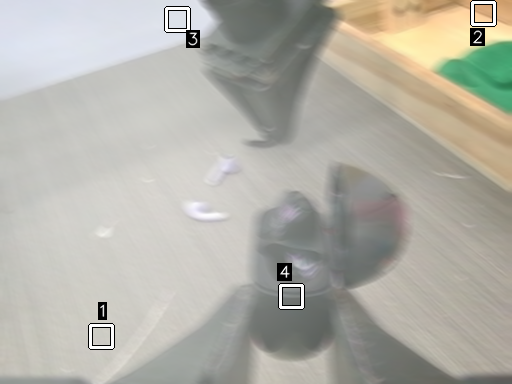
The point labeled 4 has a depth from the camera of 0.112 meters.
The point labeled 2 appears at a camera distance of 0.632 meters.
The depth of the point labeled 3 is 0.741 meters.
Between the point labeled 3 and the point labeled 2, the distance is 0.411 meters.
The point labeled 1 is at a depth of 0.339 meters.
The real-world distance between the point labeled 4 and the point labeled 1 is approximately 0.263 meters.
